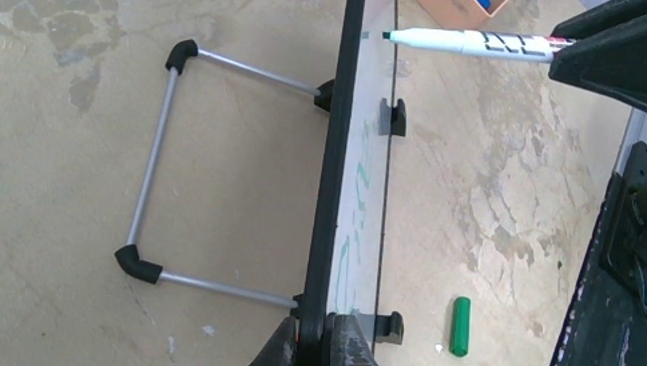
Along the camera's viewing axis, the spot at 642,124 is 663 millimetres out.
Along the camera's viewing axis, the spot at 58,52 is 333 millimetres out.
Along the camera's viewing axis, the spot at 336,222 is 144 millimetres out.
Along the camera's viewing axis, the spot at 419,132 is 462 millimetres out.
